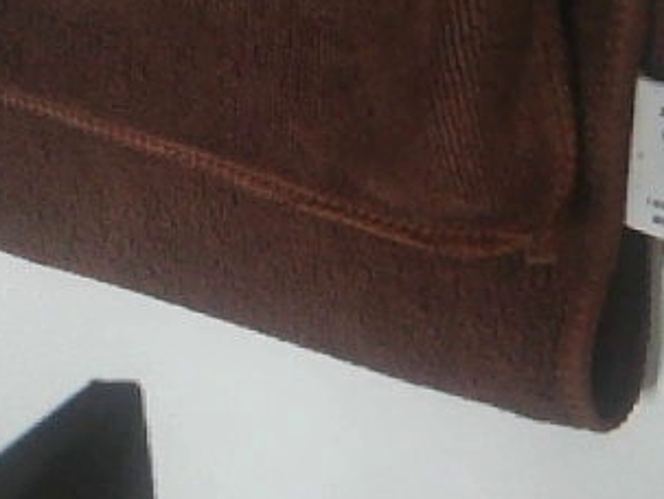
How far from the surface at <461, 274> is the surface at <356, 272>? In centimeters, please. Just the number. 2.4
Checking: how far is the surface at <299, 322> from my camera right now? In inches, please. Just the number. 8.9
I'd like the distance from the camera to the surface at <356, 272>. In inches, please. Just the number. 8.4
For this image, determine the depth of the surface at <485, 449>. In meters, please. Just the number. 0.221
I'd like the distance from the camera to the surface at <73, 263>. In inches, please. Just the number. 10.3
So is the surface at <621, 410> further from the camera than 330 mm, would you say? no
